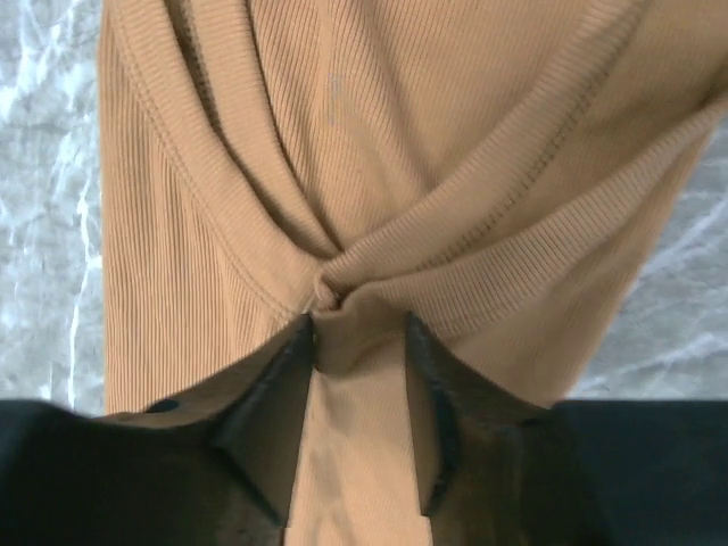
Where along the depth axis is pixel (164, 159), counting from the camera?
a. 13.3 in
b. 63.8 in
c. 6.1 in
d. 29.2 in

c. 6.1 in

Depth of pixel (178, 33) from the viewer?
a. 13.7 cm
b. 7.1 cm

a. 13.7 cm

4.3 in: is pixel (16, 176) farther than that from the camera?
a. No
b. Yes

b. Yes

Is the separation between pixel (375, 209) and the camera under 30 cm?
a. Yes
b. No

a. Yes

